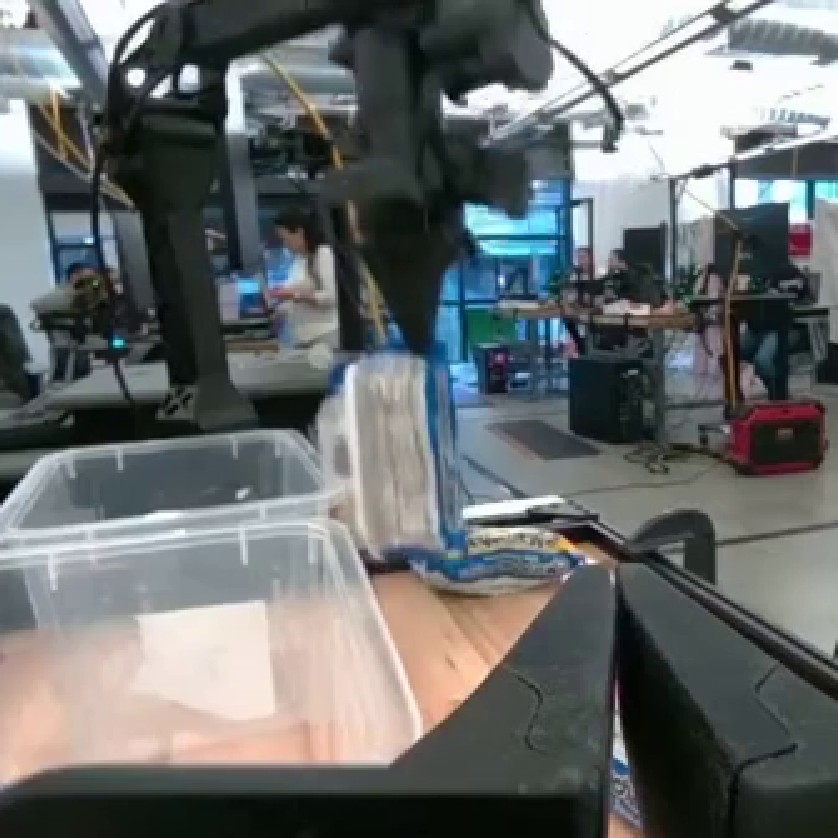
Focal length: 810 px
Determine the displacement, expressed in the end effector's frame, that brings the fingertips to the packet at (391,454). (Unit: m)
left: 0.100 metres, down: 0.112 metres, forward: 0.355 metres
